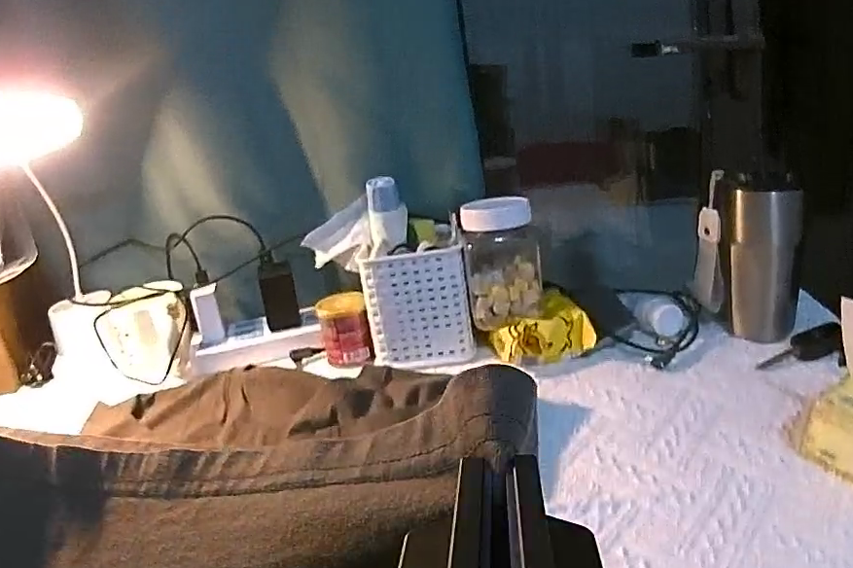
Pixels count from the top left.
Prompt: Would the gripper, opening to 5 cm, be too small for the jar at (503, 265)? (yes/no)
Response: Yes.

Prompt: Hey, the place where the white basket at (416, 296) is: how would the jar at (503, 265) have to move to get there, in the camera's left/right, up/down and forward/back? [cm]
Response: 7.9 cm left; 2.8 cm down; 0.2 cm forward.

